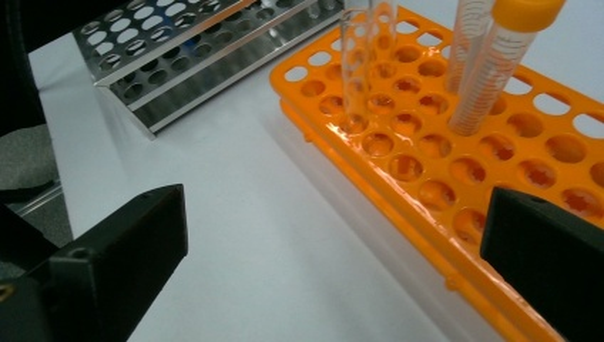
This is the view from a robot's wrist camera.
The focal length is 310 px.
How distant is the point at [228, 49] from the point at [556, 312]? Measure in cm. No need to be exact. Don't use digits.
twenty-eight centimetres
From this vantage point, how far off is the point at [556, 312]? Measure in cm. No need to be exact. Don't use digits.
seven centimetres
depth check: the point at [436, 275] beyond the point at [502, 17]? (yes/no)
yes
what's the real distance the point at [547, 166] to the point at [502, 17]
Measure in cm. No need to be exact. Don't use digits.
nine centimetres
What's the distance to the point at [500, 101] from the camera position? Measure in cm. No need to be exact. Don't use digits.
nineteen centimetres
depth of the point at [547, 166]
Measure in cm. No need to be exact. Don't use digits.
sixteen centimetres
